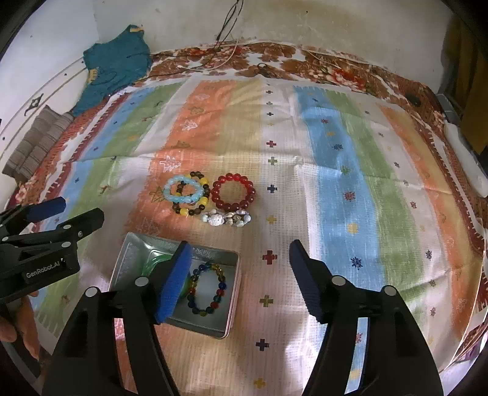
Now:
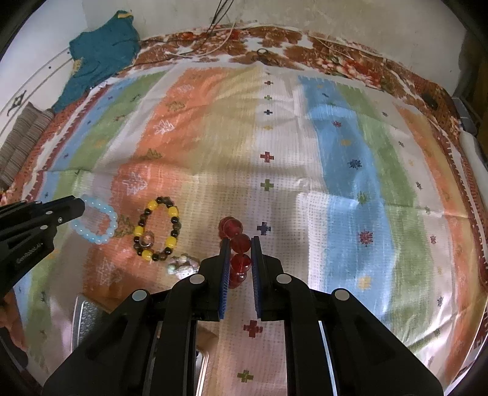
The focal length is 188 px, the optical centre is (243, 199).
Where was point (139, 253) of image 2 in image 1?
[177, 211]
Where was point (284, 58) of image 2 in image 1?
[281, 71]
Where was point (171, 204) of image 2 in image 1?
[202, 176]
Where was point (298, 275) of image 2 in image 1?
[300, 218]
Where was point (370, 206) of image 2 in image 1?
[351, 175]
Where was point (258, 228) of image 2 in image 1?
[268, 188]
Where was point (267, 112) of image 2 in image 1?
[269, 114]
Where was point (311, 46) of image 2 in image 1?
[304, 59]
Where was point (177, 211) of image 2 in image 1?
[207, 181]
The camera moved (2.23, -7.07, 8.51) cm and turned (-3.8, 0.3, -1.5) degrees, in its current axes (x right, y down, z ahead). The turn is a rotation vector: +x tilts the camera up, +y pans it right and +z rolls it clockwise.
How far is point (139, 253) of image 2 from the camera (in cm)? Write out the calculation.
Match in image 1: (177, 211)
Lens distortion: too large to triangulate
Estimated depth ≈ 20.2 cm
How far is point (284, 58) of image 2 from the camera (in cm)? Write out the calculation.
Match in image 1: (281, 71)
Lens distortion: too large to triangulate
Estimated depth ≈ 47.4 cm
